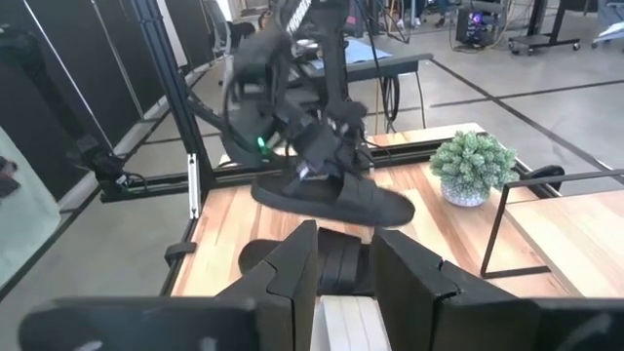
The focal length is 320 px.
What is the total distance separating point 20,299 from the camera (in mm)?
1720

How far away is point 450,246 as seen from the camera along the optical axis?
56.4cm

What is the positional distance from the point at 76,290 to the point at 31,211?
784 millimetres

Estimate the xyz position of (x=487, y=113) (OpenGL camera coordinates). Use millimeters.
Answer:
(1657, 611, -2985)

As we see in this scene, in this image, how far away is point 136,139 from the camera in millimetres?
3289

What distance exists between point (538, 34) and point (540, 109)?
2443mm

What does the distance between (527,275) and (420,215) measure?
205 mm

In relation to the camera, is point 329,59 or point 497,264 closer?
point 497,264

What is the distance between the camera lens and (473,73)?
12.913 ft

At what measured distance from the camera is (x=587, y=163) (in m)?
2.180

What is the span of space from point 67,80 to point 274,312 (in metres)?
3.425

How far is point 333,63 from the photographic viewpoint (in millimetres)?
634

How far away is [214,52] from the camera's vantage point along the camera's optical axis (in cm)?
478.9

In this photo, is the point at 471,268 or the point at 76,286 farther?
the point at 76,286

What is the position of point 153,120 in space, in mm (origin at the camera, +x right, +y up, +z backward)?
(-1860, 666, -3645)

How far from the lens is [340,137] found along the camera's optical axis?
1.577ft

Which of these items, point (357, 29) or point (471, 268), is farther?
point (357, 29)
